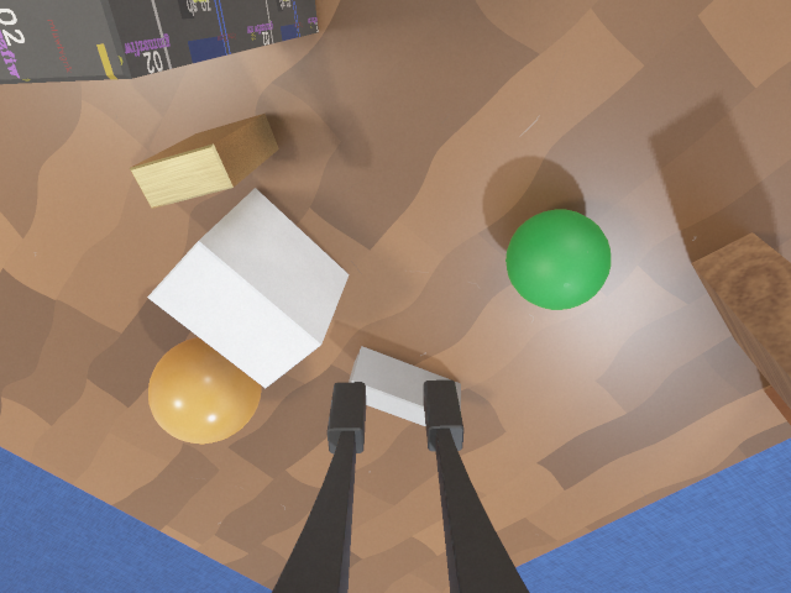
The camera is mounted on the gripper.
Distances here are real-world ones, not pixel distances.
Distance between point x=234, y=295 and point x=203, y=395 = 74 millimetres
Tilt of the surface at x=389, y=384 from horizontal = 90°
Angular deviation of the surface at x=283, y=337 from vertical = 90°
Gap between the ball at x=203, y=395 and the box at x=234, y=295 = 30 millimetres
